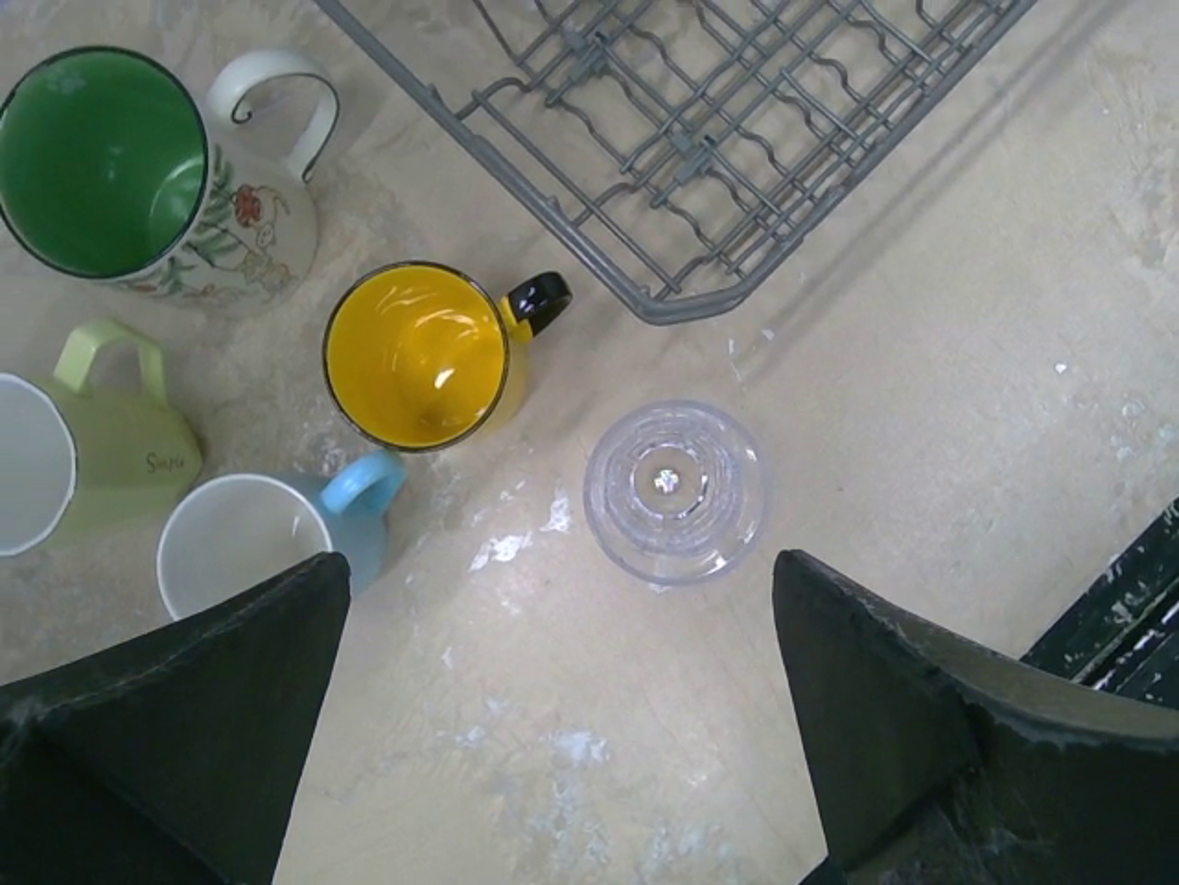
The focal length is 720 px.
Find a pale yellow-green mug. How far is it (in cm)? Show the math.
Pixel: (93, 456)
Opposite edges: (59, 362), (106, 525)
Apparent span = √((106 - 59)² + (525 - 362)²) = 170 px
Physical span ≈ 7.9 cm
Depth = focal length · physical span / apparent span = 720 · 7.9 / 170 = 33.5 cm
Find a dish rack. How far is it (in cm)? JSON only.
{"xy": [677, 137], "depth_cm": 40.0}
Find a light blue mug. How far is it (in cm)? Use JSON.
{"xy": [244, 526], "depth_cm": 37.3}
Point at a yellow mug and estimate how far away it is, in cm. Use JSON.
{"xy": [424, 351], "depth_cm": 41.1}
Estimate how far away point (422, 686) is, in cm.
42.1
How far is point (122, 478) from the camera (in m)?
0.341
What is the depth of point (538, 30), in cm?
40.7
